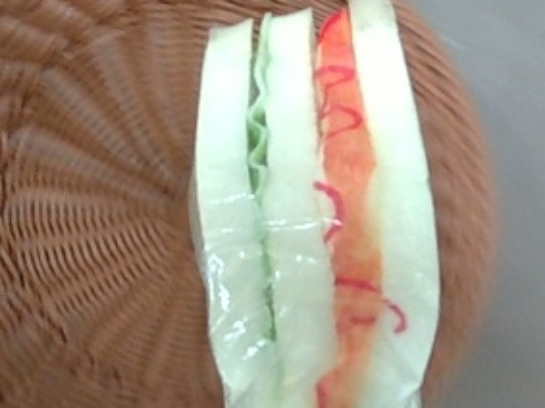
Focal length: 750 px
the reddish-brown wicker basket @ (47, 220) depth (from camera) = 419 mm
the sandwich @ (316, 278) range from camera = 135 mm
the spot at (14, 362) depth = 411 mm
nearer the camera, the spot at (6, 206) or the spot at (389, 303) = the spot at (389, 303)
the spot at (228, 185) range from camera = 144 mm
distance from the reddish-brown wicker basket @ (47, 220) to the sandwich @ (316, 278) = 311 mm
depth at the spot at (110, 322) = 424 mm
